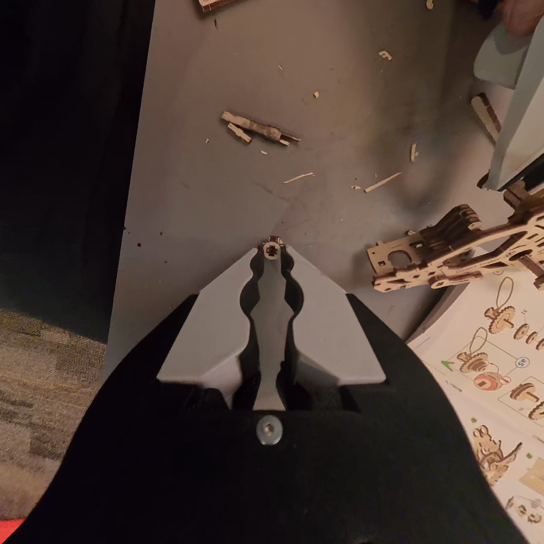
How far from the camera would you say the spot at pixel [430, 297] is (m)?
It's roughly 0.160 m from the lens.
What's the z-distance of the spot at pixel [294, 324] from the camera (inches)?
The depth is 3.2 in.
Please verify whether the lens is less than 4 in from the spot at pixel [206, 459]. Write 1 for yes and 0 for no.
1
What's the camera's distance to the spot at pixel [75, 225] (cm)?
The camera is 17.5 cm from the spot at pixel [75, 225].
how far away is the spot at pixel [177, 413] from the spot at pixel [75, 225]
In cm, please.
18.9 cm
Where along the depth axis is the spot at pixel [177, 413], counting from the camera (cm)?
Roughly 5.6 cm.
